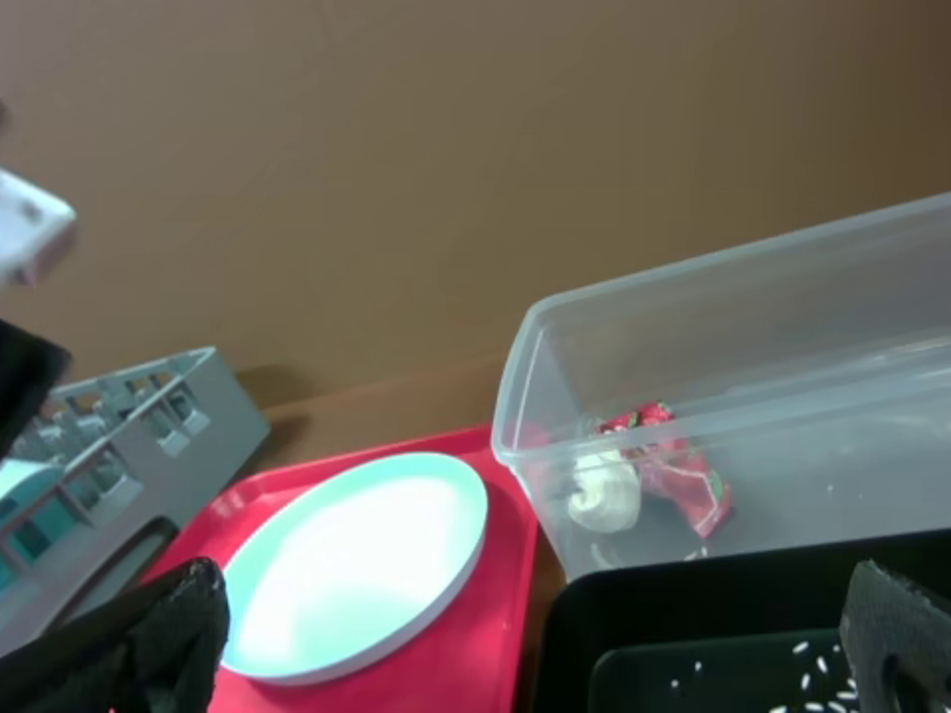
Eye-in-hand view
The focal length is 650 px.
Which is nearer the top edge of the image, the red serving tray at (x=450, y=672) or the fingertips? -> The fingertips are closer to the top edge than the red serving tray at (x=450, y=672).
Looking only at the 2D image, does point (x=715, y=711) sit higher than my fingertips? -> No.
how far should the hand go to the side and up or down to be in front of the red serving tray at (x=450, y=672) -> 1.7 inches to the left and 8.0 inches down, roughly.
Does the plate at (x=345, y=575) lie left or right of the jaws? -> Should be left.
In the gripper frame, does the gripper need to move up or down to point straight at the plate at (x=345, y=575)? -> To aim directly at the plate at (x=345, y=575), the end effector must shift, in its own frame, down.
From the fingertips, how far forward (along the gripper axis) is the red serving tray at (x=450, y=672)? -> 5.9 inches or so.
